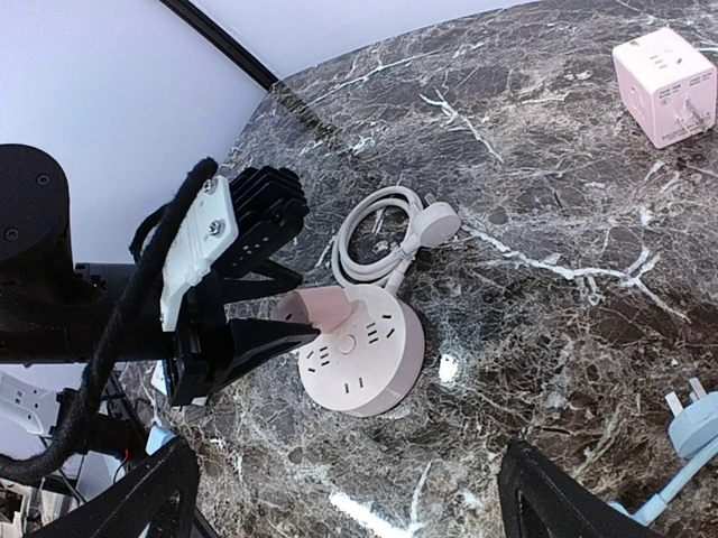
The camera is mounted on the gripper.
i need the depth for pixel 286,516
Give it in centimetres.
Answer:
27.6 cm.
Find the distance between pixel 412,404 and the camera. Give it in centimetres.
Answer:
Somewhere near 26.1 cm.
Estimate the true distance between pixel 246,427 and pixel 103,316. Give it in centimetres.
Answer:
My estimate is 23.3 cm.
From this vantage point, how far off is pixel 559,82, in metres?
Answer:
Looks like 0.297 m.
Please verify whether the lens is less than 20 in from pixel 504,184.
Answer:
yes
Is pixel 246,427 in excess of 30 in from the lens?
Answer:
no
